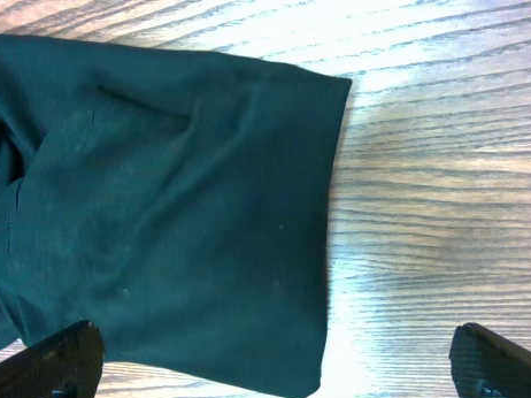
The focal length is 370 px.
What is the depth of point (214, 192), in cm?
21.8
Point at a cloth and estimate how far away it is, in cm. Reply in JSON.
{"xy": [122, 166], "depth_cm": 21.8}
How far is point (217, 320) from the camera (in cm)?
24.4
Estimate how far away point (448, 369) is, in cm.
23.9
